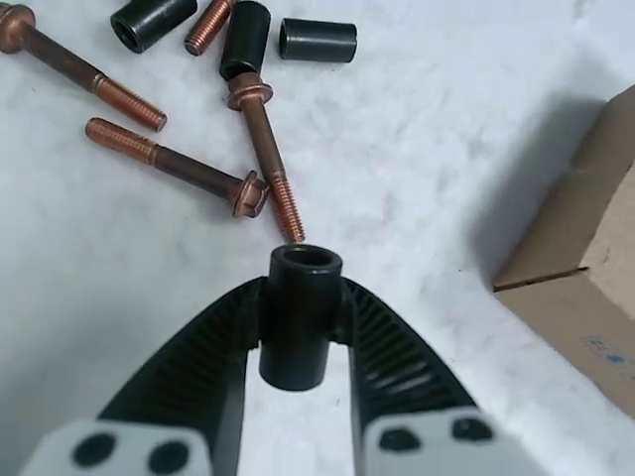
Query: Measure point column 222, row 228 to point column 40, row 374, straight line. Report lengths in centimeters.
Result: Straight-line distance, point column 222, row 228 to point column 40, row 374: 8.0 cm.
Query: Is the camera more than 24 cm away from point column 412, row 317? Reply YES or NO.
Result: NO
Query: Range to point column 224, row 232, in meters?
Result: The camera sees point column 224, row 232 at a depth of 0.181 m.
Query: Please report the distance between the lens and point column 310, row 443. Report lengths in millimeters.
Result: Relative to the camera, point column 310, row 443 sits at a depth of 163 mm.
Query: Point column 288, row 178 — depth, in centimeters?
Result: Relative to the camera, point column 288, row 178 sits at a depth of 19.4 cm.
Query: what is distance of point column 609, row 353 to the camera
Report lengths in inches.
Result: Point column 609, row 353 has a depth from the camera of 6.9 in.
